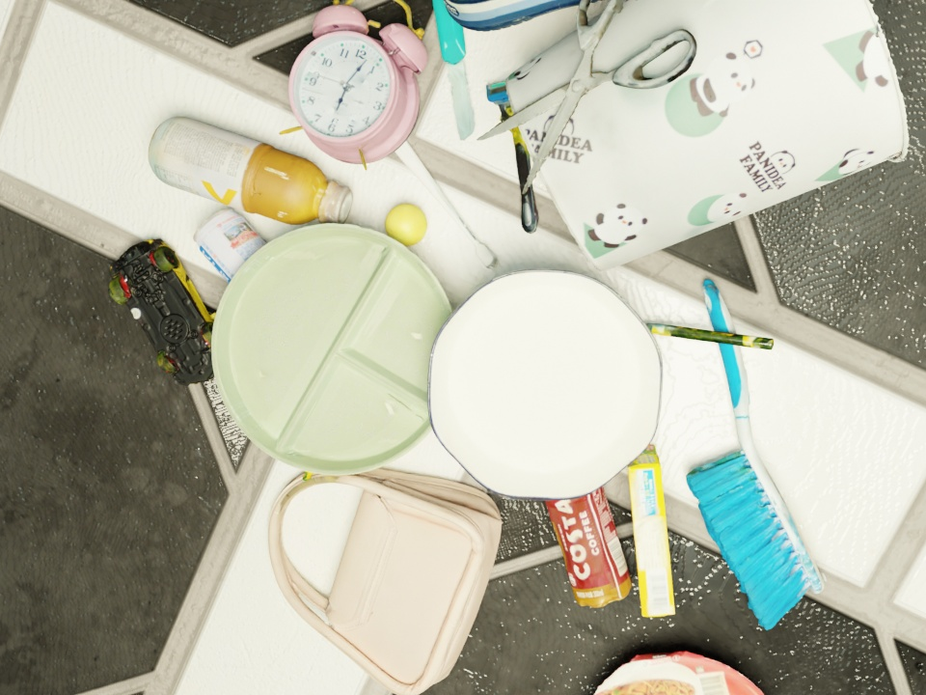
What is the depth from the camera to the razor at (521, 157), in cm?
83.0
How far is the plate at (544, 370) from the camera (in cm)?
77.3
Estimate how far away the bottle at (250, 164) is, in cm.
83.9
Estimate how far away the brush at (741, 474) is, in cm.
82.6
